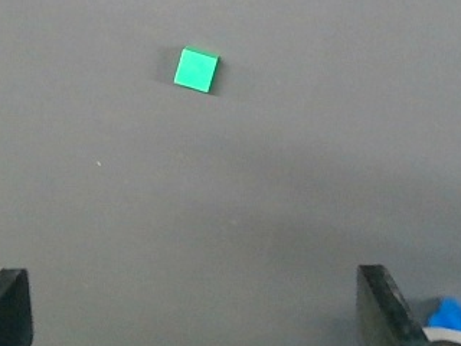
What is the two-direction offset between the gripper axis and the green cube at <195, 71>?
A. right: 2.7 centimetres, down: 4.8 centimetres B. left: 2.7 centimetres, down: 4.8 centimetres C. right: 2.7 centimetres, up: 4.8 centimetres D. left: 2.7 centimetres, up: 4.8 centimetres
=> D
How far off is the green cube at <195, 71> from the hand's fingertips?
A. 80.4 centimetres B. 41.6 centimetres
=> B
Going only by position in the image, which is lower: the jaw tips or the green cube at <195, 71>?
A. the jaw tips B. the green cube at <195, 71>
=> A
